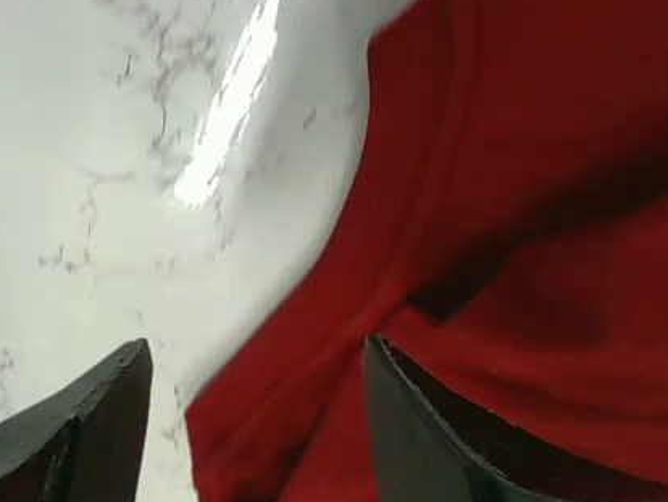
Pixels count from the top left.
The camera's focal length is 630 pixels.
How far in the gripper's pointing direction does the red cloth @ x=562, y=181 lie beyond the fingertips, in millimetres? about 40 mm
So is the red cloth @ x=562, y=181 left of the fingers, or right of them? right
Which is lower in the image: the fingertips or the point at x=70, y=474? the point at x=70, y=474
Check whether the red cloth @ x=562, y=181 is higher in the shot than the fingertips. yes
